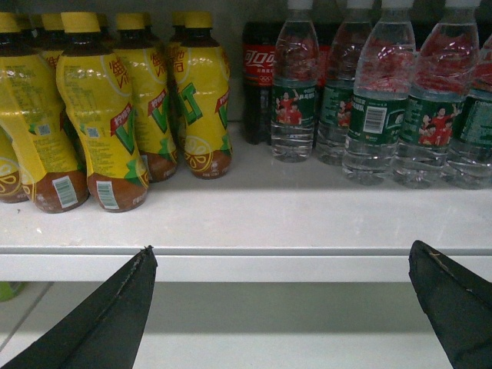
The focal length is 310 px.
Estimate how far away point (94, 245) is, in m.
0.31
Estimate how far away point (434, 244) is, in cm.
32.0
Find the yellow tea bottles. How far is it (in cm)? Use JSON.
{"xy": [108, 115], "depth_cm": 30.2}
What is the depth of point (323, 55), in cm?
42.4
